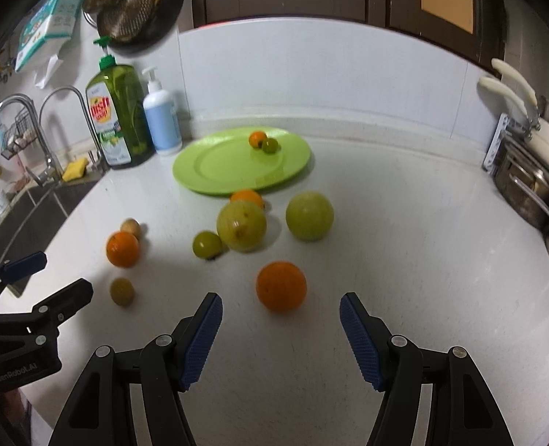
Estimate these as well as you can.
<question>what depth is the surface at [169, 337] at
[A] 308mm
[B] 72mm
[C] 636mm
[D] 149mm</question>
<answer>[B]</answer>
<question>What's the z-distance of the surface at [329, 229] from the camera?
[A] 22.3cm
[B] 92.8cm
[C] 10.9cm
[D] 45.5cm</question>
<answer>[A]</answer>
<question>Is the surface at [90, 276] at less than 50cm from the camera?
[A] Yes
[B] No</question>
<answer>[A]</answer>
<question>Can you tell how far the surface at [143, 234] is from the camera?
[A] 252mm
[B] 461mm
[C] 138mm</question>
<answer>[A]</answer>
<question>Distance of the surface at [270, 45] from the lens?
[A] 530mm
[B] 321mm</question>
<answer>[B]</answer>
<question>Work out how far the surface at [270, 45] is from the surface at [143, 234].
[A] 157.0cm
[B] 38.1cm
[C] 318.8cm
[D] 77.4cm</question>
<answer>[B]</answer>
